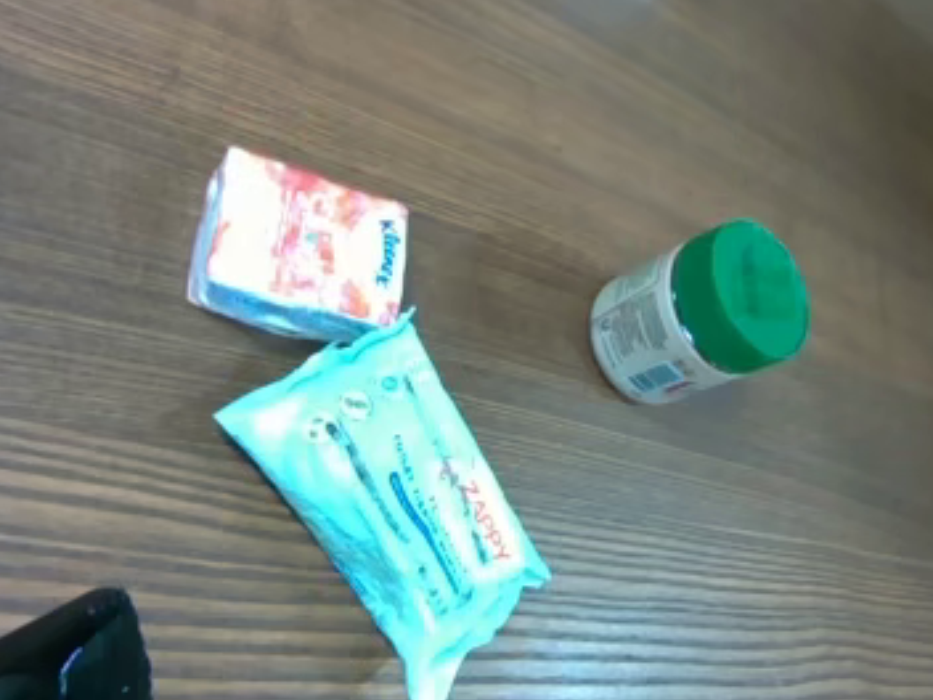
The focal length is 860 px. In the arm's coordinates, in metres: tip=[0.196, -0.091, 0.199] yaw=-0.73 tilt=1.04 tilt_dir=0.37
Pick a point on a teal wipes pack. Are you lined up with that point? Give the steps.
Teal wipes pack: pixel (353, 433)
Where the gripper would land if lowered straight down: (109, 677)
Gap right in the picture ≈ 0.055 m
Gap up in the picture ≈ 0.078 m
Picture right, in the arm's axes = (cos(yaw), sin(yaw)) = (cos(-0.73), sin(-0.73)) = (0.745, -0.667)
Picture up, in the arm's axes = (-sin(yaw), cos(yaw)) = (0.667, 0.745)
Move = gap right · picture right + gap up · picture up = 0.055 · (0.745, -0.667) + 0.078 · (0.667, 0.745) = (0.093, 0.021) m
Goal = tip + move = (0.196, -0.091) + (0.093, 0.021) = (0.289, -0.070) m
Distance to move = √(0.093² + 0.021²) = 0.095 m
Lined up (within 0.02 m)? 0.095 ≥ 0.02, so no
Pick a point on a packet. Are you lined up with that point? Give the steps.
Packet: pixel (300, 253)
Where the gripper would land if lowered straight down: (109, 677)
Gap right in the picture ≈ 0.028 m
Gap up in the picture ≈ 0.140 m
Picture right, in the arm's axes = (cos(yaw), sin(yaw)) = (cos(-0.73), sin(-0.73)) = (0.745, -0.667)
Picture up, in the arm's axes = (-sin(yaw), cos(yaw)) = (0.667, 0.745)
Move = gap right · picture right + gap up · picture up = 0.028 · (0.745, -0.667) + 0.140 · (0.667, 0.745) = (0.114, 0.086) m
Goal = tip + move = (0.196, -0.091) + (0.114, 0.086) = (0.310, -0.005) m
Distance to move = √(0.114² + 0.086²) = 0.143 m
Lined up (within 0.02 m)? 0.143 ≥ 0.02, so no
